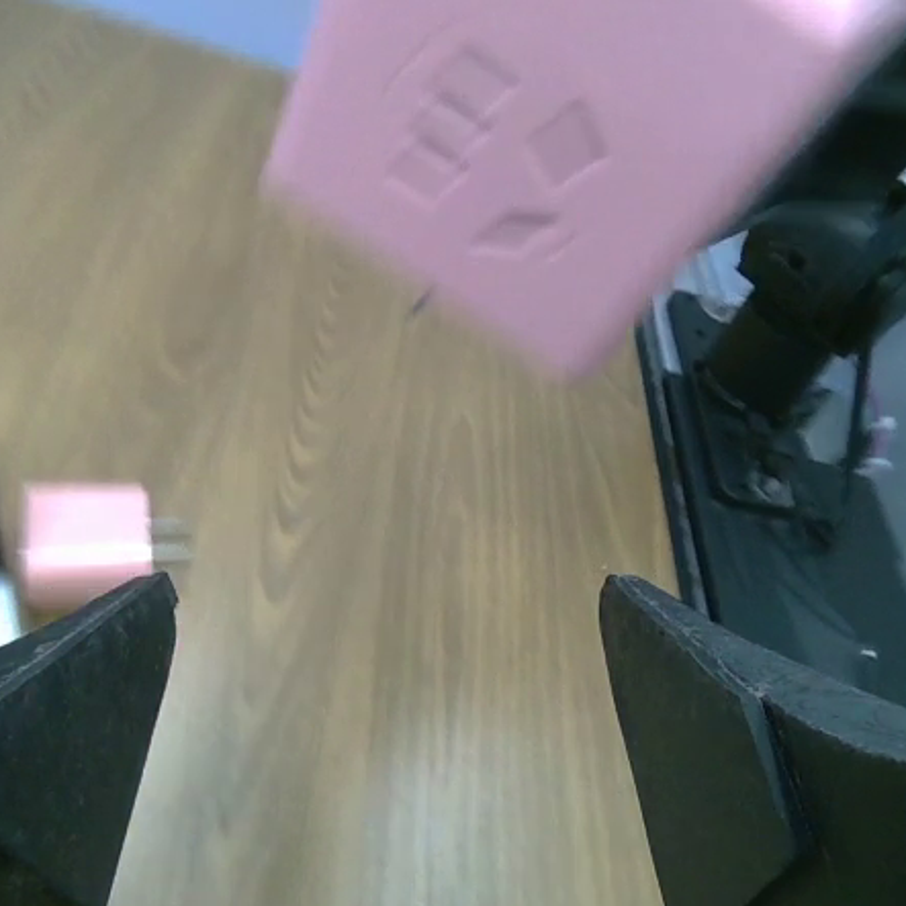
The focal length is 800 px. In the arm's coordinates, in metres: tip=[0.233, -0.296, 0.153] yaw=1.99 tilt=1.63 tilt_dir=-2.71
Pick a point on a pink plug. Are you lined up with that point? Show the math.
Pink plug: at (88, 532)
Where the gripper would land, going straight down: (267, 855)
Gap right in the picture ≈ -0.079 m
Gap up in the picture ≈ 0.095 m
Picture right, in the arm's axes = (cos(yaw), sin(yaw)) = (cos(1.99), sin(1.99)) = (-0.407, 0.913)
Picture up, in the arm's axes = (-sin(yaw), cos(yaw)) = (-0.913, -0.407)
Move = gap right · picture right + gap up · picture up = -0.079 · (-0.407, 0.913) + 0.095 · (-0.913, -0.407) = (-0.055, -0.111) m
New position = tip + move = (0.233, -0.296) + (-0.055, -0.111) = (0.178, -0.407) m
Distance to move = √((-0.055)² + (-0.111)²) = 0.124 m
Lined up (within 0.02 m)? 0.124 ≥ 0.02, so no
